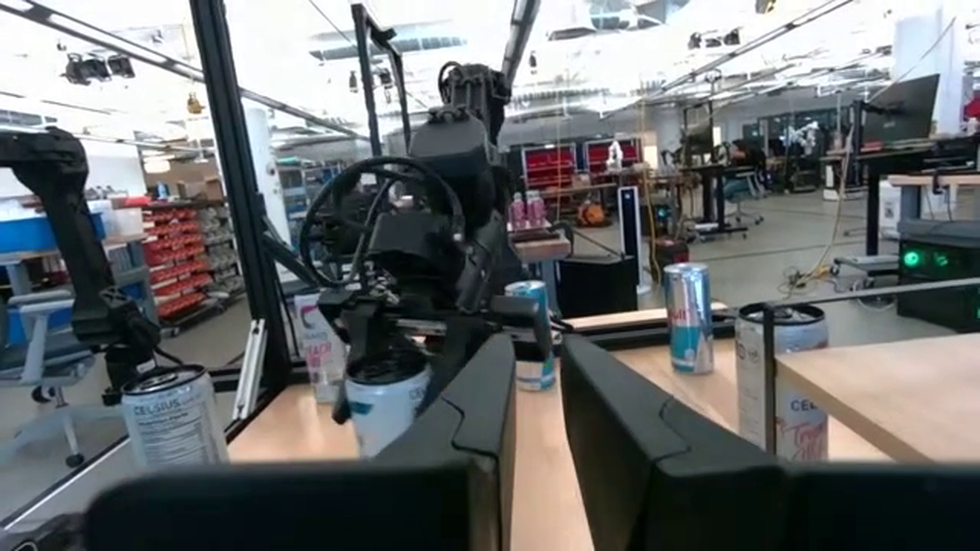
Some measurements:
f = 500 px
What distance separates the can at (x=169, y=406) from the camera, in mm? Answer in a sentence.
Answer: Relative to the camera, the can at (x=169, y=406) sits at a depth of 341 mm.
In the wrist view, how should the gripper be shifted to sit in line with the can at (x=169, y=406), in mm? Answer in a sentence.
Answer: To point right at the can at (x=169, y=406), I need to shift 230 mm left and 149 mm down.
